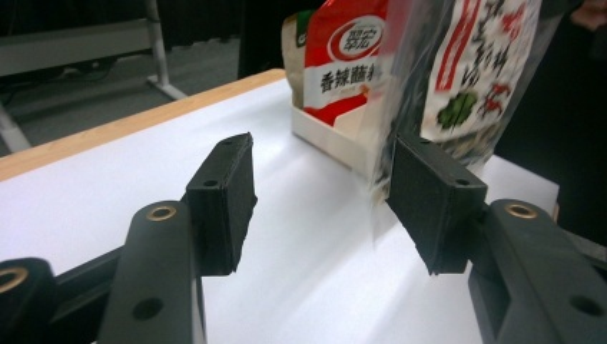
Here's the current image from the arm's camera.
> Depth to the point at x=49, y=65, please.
Looks like 142.6 cm.
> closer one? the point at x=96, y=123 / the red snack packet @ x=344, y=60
the red snack packet @ x=344, y=60
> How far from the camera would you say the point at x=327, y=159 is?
It's 44.8 cm away.
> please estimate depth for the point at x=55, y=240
The camera is 29.5 cm from the point at x=55, y=240.
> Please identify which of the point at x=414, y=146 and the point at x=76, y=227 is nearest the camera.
It looks like the point at x=414, y=146 is nearer.
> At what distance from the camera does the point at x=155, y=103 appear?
175.6 cm, roughly.
